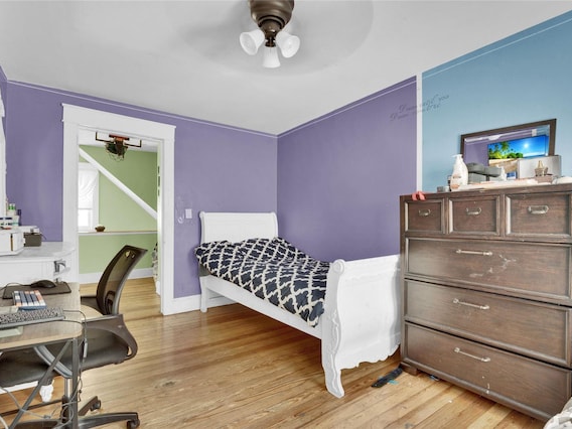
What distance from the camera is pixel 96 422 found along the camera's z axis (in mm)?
1603

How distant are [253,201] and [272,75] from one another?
1.96 meters

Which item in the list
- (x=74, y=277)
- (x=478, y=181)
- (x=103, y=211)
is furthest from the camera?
(x=103, y=211)

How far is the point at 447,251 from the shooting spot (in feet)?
6.69

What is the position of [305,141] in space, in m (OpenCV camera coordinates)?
(0.25, -0.94, 4.03)

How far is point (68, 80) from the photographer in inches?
112

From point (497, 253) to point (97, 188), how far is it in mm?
6099

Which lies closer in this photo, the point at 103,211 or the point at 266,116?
the point at 266,116

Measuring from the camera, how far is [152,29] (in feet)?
6.82

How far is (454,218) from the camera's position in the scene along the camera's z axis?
2.01 metres

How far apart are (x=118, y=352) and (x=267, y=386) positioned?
1.01m

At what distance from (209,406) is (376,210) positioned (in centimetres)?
214

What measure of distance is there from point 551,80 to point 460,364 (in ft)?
6.20

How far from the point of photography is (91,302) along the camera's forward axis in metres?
2.12

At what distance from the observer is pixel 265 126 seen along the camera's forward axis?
417cm

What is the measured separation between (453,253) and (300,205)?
2.32m

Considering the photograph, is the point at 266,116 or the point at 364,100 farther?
the point at 266,116

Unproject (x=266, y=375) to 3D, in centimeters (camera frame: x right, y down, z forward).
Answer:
(-14, 117, 228)

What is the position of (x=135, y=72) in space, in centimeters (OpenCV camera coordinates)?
(-128, -121, 267)

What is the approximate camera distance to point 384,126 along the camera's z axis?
300cm

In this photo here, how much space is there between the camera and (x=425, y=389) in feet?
6.72

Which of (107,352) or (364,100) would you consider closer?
(107,352)

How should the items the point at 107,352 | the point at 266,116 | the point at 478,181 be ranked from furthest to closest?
the point at 266,116
the point at 478,181
the point at 107,352
